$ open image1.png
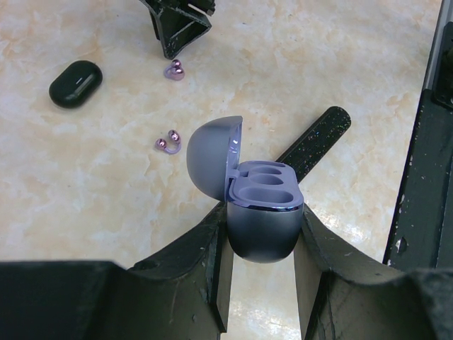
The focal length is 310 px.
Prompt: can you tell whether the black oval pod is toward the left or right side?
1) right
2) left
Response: 2

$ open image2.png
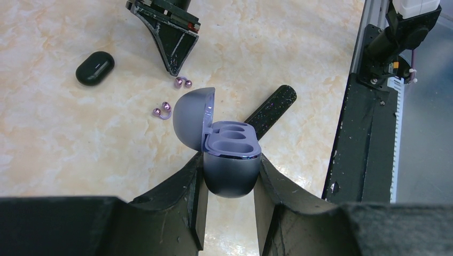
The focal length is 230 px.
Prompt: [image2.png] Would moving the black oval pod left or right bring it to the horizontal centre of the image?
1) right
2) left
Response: 1

